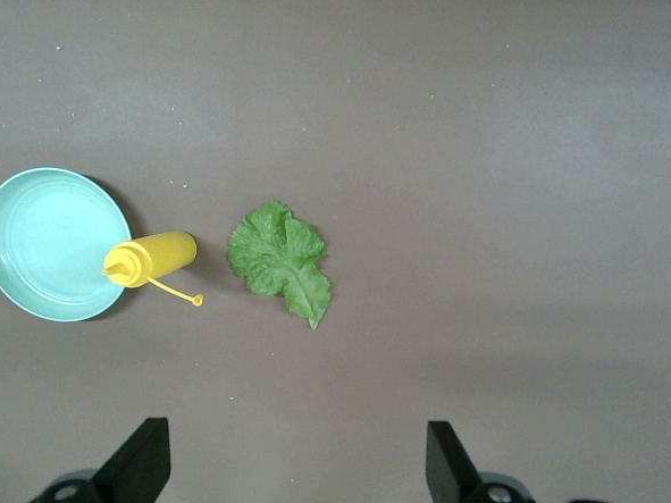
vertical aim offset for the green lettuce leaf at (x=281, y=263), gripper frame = Up: 0.9 in
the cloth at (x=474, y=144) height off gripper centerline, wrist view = Can't see any cloth
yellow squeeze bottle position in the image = (x=154, y=257)
